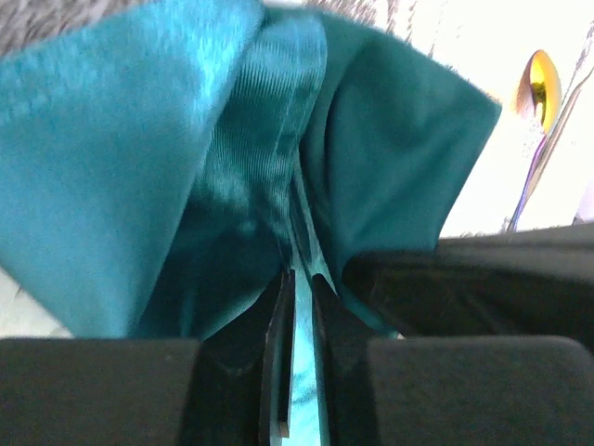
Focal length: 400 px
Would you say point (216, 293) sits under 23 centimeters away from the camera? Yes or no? yes
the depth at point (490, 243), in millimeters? roughly 108 millimeters
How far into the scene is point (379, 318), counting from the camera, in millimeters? roughly 121 millimeters
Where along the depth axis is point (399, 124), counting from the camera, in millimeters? roughly 120 millimeters
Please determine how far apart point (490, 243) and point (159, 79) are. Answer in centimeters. roughly 9.4 centimeters
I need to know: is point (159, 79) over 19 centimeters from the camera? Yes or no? no
